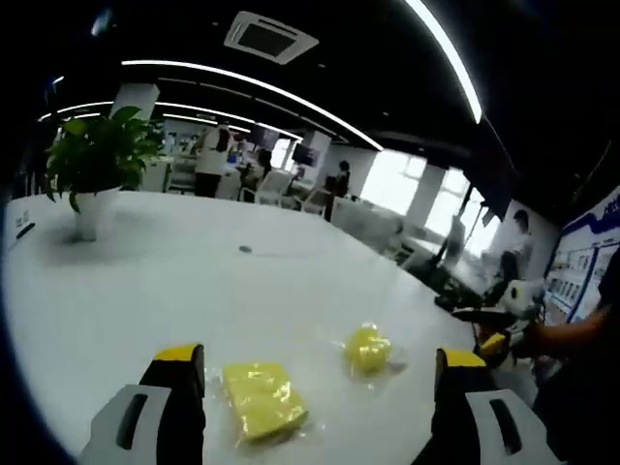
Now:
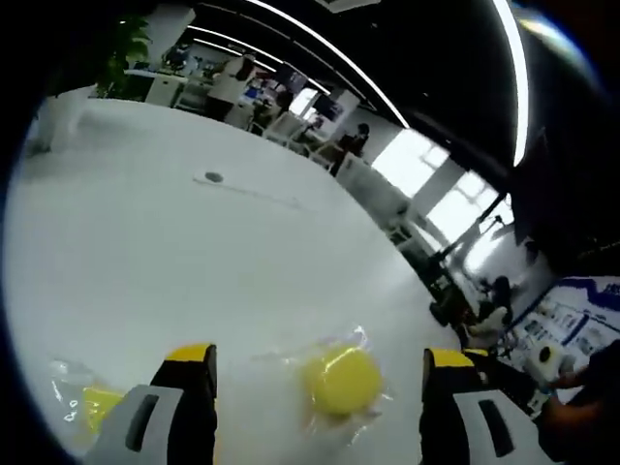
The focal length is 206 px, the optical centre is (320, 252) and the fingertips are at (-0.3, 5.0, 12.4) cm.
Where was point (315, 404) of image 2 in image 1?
[354, 367]
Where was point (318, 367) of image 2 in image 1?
[351, 344]
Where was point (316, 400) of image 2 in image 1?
[353, 362]
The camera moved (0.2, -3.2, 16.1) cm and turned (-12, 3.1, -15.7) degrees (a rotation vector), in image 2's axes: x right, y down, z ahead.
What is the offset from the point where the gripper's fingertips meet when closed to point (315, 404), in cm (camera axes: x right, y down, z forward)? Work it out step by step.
Same point in image 1: (354, 367)
Lens distortion: too large to triangulate
Depth: about 16.3 cm
Right of the camera: about -0.5 cm
Down from the camera: about 15.0 cm
From the fingertips = (right, down, depth) - fingertips = (-0.5, 15.0, 16.3) - (-0.3, 5.0, 12.4) = (-0.2, 10.0, 3.9) cm
Would closing now pinch that exact spot? no
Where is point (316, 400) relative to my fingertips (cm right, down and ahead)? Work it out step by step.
Same point in image 1: (353, 362)
Lens distortion: too large to triangulate
Depth: about 15.7 cm
Right of the camera: about -0.4 cm
Down from the camera: about 13.9 cm
From the fingertips = (right, down, depth) - fingertips = (-0.4, 13.9, 15.7) - (-0.3, 5.0, 12.4) = (-0.1, 8.9, 3.3) cm
Would closing now pinch that exact spot? no
